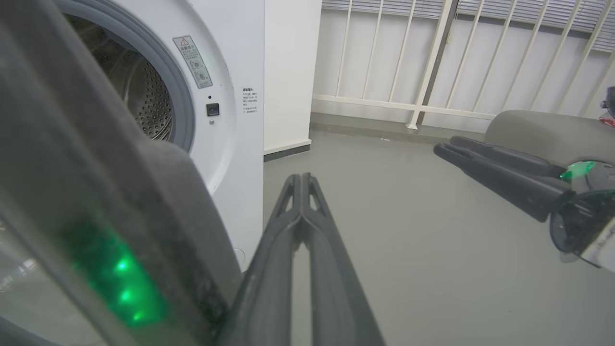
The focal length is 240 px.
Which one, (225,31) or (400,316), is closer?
(225,31)

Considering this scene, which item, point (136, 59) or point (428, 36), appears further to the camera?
point (428, 36)

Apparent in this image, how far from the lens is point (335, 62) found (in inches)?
70.16

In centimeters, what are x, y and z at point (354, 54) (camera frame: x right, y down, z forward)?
(35.6, -82.2, 172.8)

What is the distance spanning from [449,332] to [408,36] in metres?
1.719

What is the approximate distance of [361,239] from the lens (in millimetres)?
823

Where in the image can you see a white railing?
(427, 72)

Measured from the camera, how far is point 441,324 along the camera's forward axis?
1.896 feet

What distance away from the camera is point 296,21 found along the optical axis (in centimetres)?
101.9

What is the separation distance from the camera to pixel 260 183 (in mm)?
533

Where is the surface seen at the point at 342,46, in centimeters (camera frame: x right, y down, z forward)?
(26.6, -87.3, 171.7)

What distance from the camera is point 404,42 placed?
1.629 metres

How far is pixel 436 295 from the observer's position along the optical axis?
0.651 m

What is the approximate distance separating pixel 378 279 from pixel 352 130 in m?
1.245

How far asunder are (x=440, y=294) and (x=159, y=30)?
875mm

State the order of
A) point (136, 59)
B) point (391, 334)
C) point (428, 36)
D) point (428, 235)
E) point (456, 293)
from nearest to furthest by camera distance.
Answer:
point (136, 59) < point (391, 334) < point (456, 293) < point (428, 235) < point (428, 36)

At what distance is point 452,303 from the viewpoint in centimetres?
63.2

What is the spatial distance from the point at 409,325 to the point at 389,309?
55 mm
